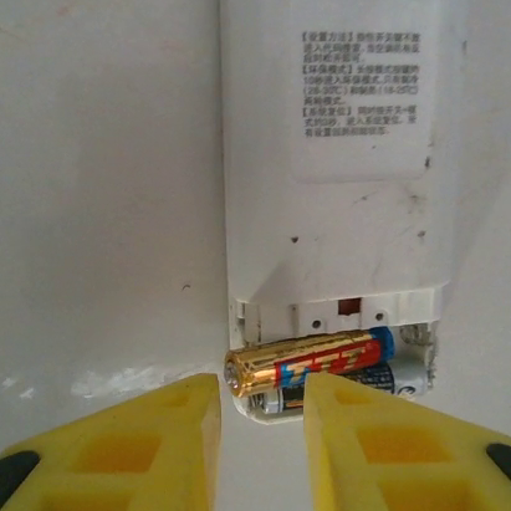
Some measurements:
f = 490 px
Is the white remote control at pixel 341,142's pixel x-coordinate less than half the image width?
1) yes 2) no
2)

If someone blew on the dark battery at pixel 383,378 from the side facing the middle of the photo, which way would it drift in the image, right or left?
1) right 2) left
1)

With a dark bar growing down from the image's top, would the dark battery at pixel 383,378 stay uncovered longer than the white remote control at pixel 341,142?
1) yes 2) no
1)

